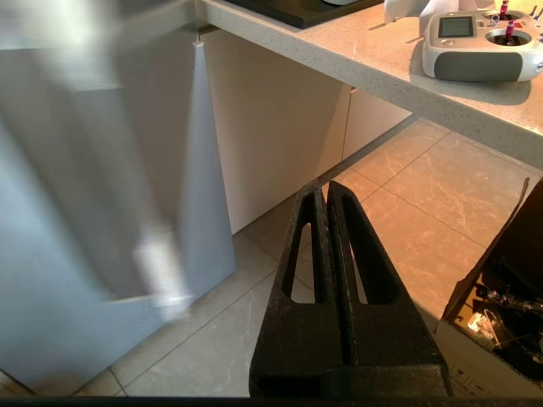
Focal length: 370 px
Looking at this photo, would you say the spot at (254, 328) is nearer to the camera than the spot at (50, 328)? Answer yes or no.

No

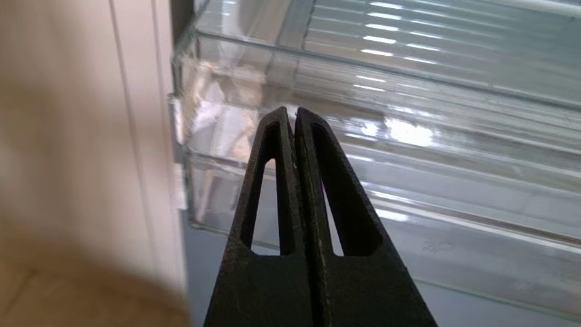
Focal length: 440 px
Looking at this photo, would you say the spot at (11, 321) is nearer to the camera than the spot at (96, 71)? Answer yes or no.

No

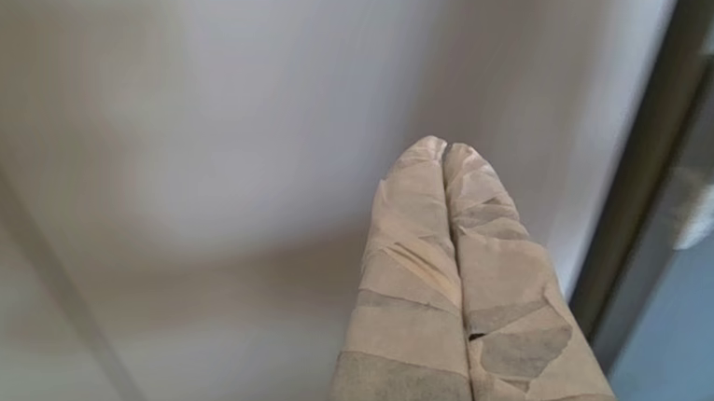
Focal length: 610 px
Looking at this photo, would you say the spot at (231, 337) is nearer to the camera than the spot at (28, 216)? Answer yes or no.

No

